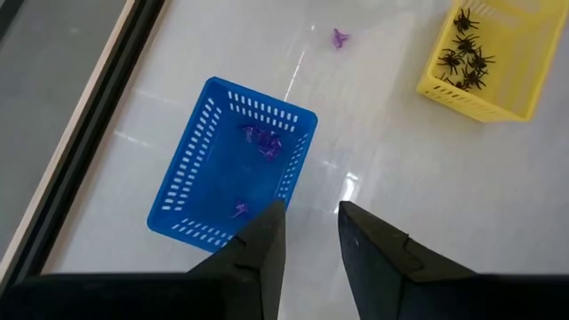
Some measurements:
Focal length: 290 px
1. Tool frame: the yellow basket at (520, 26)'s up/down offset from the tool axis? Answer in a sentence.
Nudge it 0.093 m up.
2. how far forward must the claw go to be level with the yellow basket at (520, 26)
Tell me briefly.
0.278 m more.
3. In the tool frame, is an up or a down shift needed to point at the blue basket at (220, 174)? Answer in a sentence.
Shift down.
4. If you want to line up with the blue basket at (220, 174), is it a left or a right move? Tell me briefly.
Left, as far as I can tell.
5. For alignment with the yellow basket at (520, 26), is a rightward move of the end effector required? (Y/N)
Y
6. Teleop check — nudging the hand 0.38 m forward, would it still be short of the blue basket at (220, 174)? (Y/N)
N
